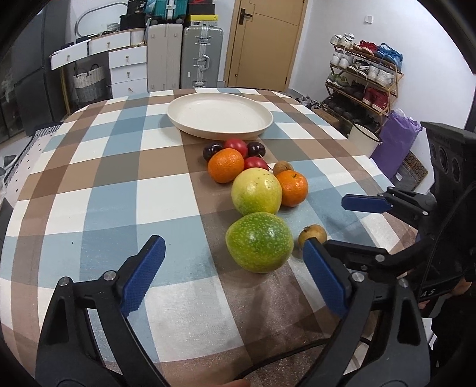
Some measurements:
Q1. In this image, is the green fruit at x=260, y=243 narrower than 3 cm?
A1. no

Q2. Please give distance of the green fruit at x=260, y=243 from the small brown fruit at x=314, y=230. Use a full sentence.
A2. The small brown fruit at x=314, y=230 lies at a distance from the green fruit at x=260, y=243 of about 6.6 cm.

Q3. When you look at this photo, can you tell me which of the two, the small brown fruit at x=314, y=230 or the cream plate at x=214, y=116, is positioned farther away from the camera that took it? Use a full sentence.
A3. Of the pair the small brown fruit at x=314, y=230 and the cream plate at x=214, y=116, the one farther out is the cream plate.

